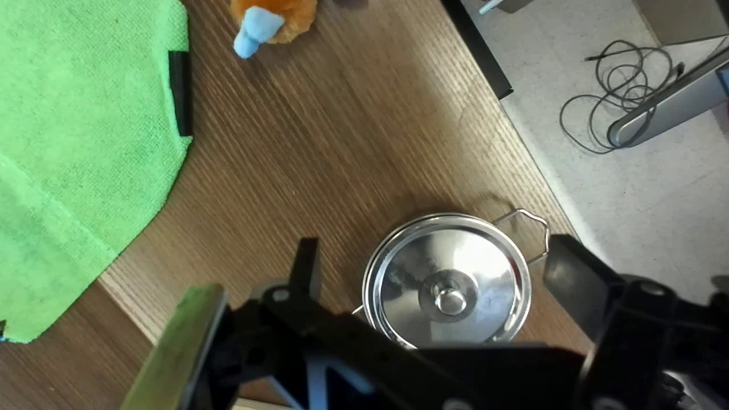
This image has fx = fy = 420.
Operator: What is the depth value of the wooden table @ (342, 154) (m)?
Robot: Around 0.266 meters
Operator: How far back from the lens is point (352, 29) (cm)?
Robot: Around 24.8 centimeters
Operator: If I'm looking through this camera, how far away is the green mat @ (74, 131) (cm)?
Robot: Around 26.1 centimeters
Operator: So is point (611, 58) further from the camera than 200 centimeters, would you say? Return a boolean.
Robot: False
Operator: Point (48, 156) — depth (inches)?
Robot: Around 10.4 inches
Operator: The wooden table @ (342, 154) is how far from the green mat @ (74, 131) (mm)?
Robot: Around 167 millimeters
